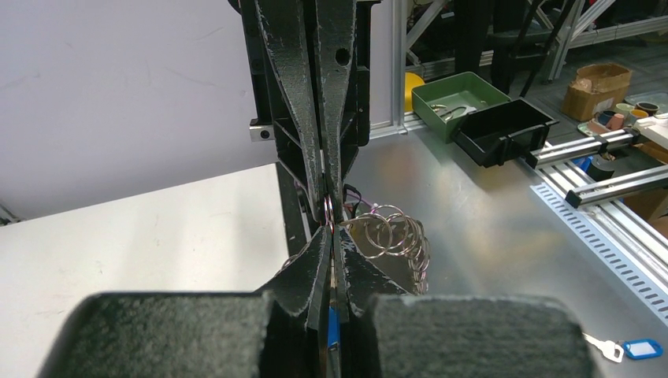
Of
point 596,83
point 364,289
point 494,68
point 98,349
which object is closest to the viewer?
point 98,349

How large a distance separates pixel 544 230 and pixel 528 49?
153.5 centimetres

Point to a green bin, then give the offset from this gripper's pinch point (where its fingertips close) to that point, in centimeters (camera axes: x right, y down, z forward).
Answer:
(461, 98), offset (34.4, -28.1, 79.8)

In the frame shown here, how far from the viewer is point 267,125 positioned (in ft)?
0.731

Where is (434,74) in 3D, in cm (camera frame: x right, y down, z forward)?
(67.7, -83.0, 239.4)

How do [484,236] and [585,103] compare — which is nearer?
[484,236]

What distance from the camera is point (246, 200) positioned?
751mm

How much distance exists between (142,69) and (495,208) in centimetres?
76.1

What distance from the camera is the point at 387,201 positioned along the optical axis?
70.6 cm

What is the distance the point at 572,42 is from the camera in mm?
2555

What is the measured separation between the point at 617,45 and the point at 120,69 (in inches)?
147.30

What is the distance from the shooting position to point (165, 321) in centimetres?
3.2

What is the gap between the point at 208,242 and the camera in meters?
0.673

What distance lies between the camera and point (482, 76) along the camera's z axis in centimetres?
233.3

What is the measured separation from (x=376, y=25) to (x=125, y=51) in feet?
1.682

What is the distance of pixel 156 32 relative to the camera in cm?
65.7

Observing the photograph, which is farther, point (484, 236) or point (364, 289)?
point (484, 236)

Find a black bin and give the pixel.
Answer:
(508, 130)

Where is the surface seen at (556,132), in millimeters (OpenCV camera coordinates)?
(1404, -385, 2177)
